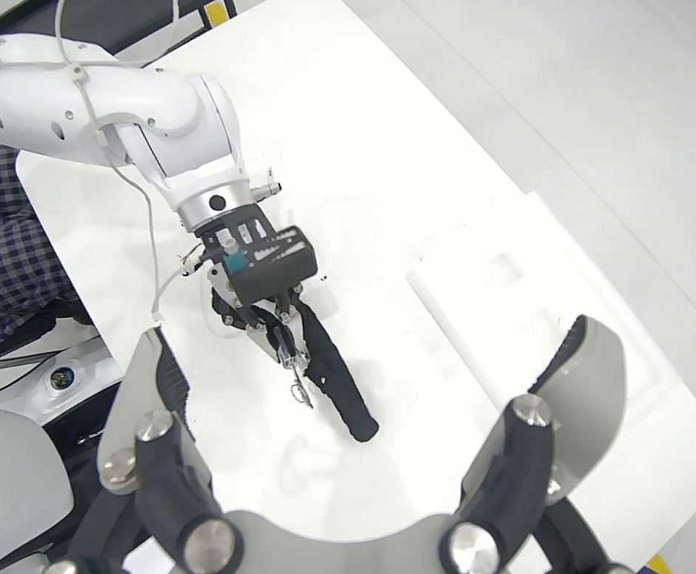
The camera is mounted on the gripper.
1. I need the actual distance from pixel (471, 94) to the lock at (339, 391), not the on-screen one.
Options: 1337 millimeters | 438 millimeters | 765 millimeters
1337 millimeters
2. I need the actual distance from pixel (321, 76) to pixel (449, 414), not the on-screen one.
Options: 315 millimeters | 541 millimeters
541 millimeters
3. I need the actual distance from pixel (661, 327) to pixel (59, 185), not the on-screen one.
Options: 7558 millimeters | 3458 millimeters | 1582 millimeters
1582 millimeters
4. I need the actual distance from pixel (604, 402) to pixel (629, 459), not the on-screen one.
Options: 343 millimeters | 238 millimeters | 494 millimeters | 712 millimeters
494 millimeters
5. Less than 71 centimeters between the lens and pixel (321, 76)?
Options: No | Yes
Yes
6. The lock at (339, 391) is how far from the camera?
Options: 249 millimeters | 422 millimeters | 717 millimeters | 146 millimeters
422 millimeters
